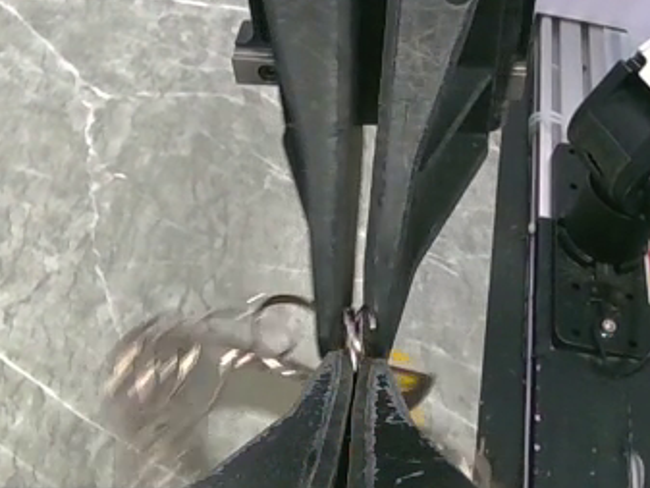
The camera sees the surface at 41,276 at a depth of 0.508m.
Of the surface at 218,388 and the surface at 618,37, the lower depth value goes to the surface at 218,388.
The camera sees the surface at 270,321 at a depth of 0.499m.
The surface at 409,271 appears at a camera distance of 0.156m.
From the viewpoint of this photo, the surface at 583,70 is 0.700m away.
The surface at 409,271 lies at a distance from the surface at 583,70 of about 0.612m.
The surface at 606,0 has a depth from the camera of 0.727m.
